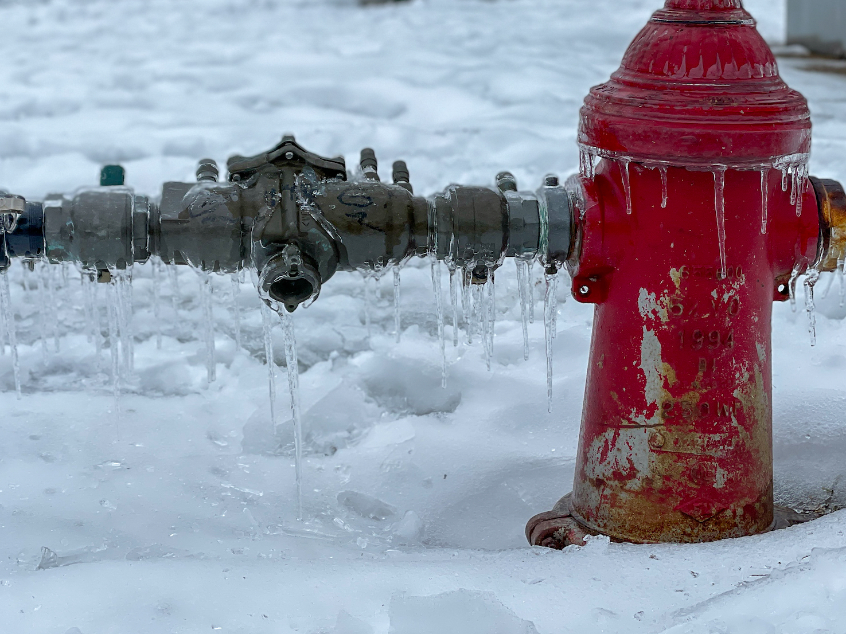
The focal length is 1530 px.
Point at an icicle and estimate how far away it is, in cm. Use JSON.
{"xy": [295, 402], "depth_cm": 209.1}
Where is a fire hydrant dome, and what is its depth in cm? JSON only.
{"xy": [698, 87], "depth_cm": 186.8}
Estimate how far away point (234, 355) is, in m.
2.654
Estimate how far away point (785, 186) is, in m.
1.932
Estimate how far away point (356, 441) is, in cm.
236.8
